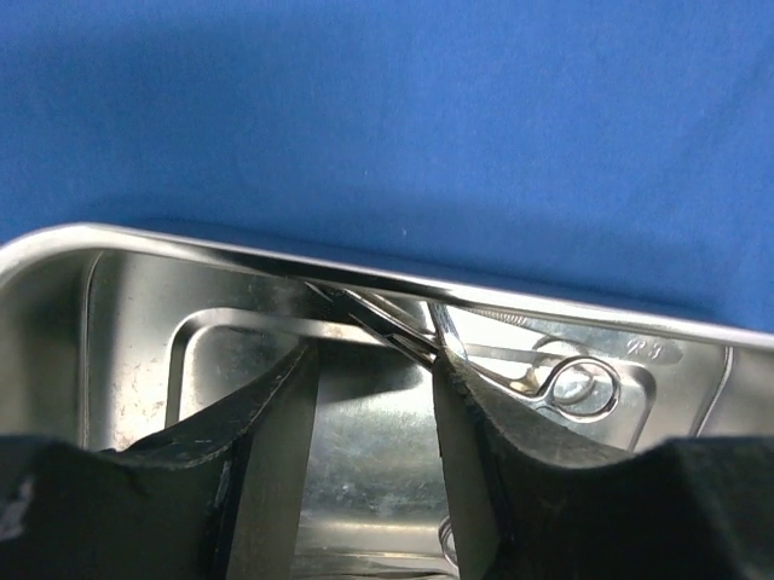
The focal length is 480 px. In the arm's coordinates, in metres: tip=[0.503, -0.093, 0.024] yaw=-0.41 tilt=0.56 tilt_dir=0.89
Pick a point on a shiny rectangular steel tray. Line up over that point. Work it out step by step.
Shiny rectangular steel tray: at (130, 326)
Spot straight below the gripper: (369, 345)
Offset right in the image ≈ -0.073 m
Offset up in the image ≈ 0.010 m
Image right, in the arm's axes = (cos(yaw), sin(yaw)) = (cos(-0.41), sin(-0.41)) = (0.917, -0.399)
Image up, in the arm's axes = (-sin(yaw), cos(yaw)) = (0.399, 0.917)
Move = offset right × image right + offset up × image up = -0.073 × (0.917, -0.399) + 0.010 × (0.399, 0.917) = (-0.063, 0.038) m
Target = tip + move = (0.503, -0.093) + (-0.063, 0.038) = (0.440, -0.055) m
Length of the move = √((-0.063)² + 0.038²) = 0.074 m
Lined up before the move (within 0.02 m)? 0.074 ≥ 0.02, so no
